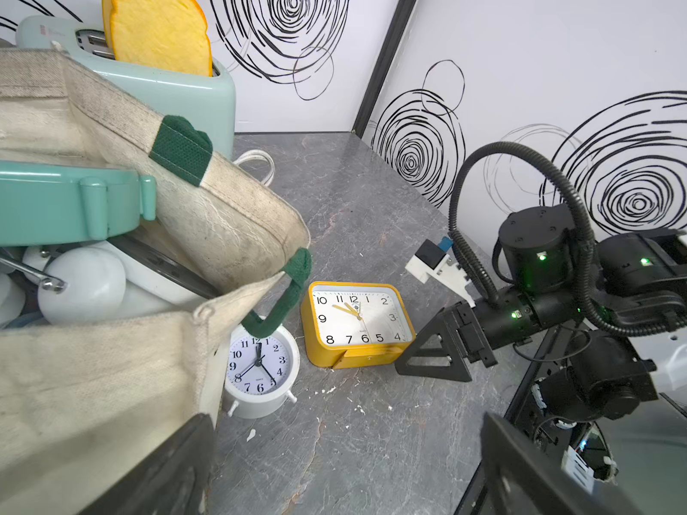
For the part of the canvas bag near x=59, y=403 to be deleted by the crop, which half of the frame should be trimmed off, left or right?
left
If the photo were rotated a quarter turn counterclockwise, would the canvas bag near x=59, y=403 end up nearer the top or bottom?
bottom
